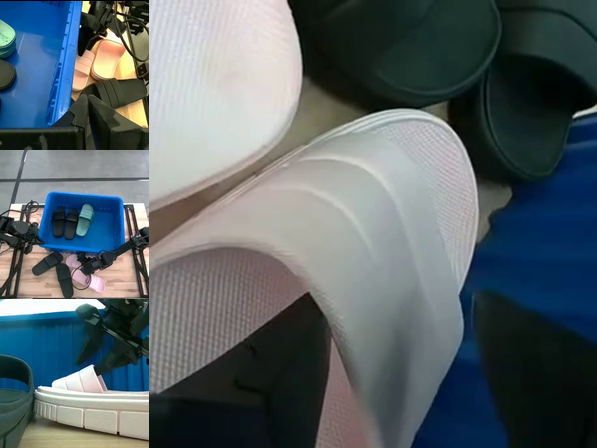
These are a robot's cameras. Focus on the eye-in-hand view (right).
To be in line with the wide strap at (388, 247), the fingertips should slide six millimetres left.
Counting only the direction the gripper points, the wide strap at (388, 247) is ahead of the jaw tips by eighteen millimetres.
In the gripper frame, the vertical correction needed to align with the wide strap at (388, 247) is eight millimetres up.
